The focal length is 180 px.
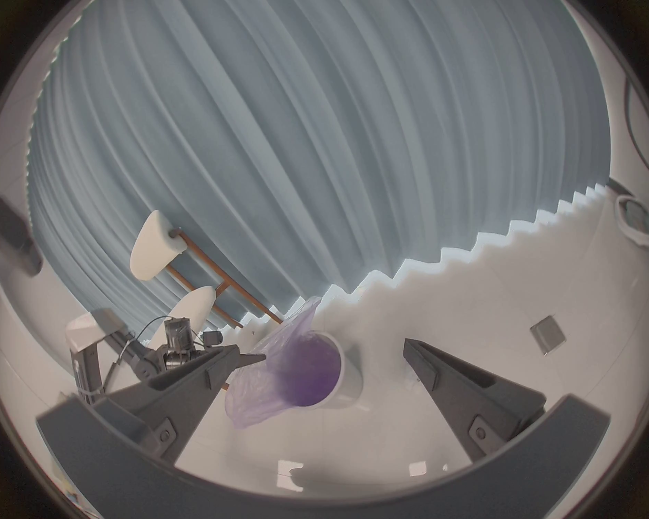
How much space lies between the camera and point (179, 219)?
58.9 cm

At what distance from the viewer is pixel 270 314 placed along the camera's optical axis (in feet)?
2.90

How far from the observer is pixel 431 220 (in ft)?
2.01

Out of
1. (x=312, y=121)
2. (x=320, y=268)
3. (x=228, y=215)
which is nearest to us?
(x=312, y=121)

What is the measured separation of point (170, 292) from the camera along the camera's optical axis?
844 millimetres

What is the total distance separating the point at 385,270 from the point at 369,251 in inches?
4.88

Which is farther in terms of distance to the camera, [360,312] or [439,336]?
[360,312]

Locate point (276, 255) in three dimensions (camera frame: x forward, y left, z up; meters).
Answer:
(0.713, 0.193, 0.016)

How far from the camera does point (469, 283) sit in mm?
605

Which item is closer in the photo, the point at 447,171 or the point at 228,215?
the point at 447,171

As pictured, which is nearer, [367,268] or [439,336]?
[439,336]

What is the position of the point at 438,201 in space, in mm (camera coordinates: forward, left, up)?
(580, -422, 213)

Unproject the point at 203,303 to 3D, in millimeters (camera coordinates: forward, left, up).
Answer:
(558, 437, -160)

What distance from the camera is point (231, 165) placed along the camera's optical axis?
51.9 cm

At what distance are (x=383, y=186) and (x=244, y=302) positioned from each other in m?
0.89

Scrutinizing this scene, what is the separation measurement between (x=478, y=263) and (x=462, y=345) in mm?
384

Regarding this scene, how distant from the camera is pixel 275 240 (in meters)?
0.69

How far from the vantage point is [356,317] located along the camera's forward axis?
0.76 meters

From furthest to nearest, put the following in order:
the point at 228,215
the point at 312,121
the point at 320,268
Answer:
the point at 320,268 → the point at 228,215 → the point at 312,121

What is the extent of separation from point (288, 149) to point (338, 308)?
69.9cm

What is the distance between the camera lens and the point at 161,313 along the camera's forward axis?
39.11 inches

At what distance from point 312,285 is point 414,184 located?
61.1 centimetres

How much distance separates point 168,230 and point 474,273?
1.18m
